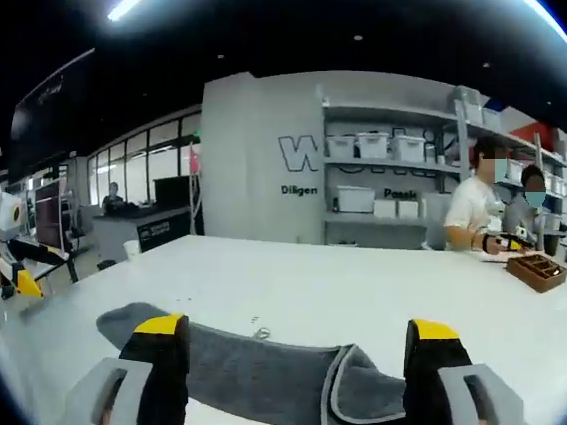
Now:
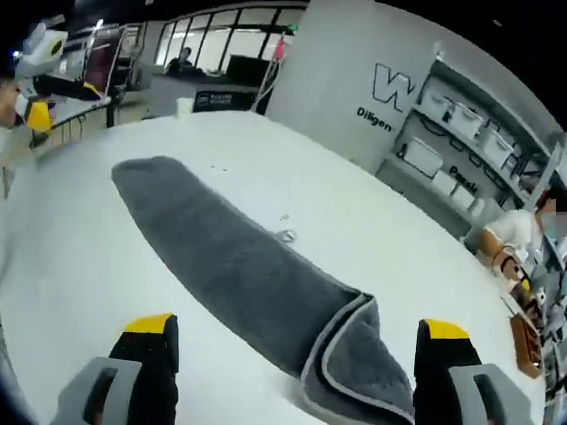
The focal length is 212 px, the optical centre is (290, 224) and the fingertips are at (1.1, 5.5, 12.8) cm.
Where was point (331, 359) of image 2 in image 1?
[340, 405]
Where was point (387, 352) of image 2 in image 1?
[386, 376]
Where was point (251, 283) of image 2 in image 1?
[250, 380]
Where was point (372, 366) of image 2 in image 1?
[379, 393]
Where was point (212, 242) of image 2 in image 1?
[205, 361]
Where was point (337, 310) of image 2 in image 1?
[327, 369]
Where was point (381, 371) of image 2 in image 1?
[389, 393]
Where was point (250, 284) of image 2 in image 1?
[250, 381]
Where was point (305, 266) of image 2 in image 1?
[288, 350]
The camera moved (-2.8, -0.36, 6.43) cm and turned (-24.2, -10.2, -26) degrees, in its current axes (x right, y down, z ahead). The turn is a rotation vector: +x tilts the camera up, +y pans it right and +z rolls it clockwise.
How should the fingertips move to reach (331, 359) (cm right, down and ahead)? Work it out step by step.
Match in image 1: (340, 405)
Lens distortion: too large to triangulate
Depth ~ 20.9 cm
Right of the camera ~ 4.8 cm
Down from the camera ~ 15.8 cm
From the fingertips = (right, down, depth) - fingertips = (4.8, 15.8, 20.9) - (1.1, 5.5, 12.8) = (3.7, 10.3, 8.1) cm
Between the fingers? no
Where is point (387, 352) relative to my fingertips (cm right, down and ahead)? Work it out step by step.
Match in image 1: (386, 376)
Lens distortion: too large to triangulate
Depth ~ 23.1 cm
Right of the camera ~ 13.3 cm
Down from the camera ~ 17.6 cm
From the fingertips = (right, down, depth) - fingertips = (13.3, 17.6, 23.1) - (1.1, 5.5, 12.8) = (12.2, 12.1, 10.3) cm
Between the fingers? no
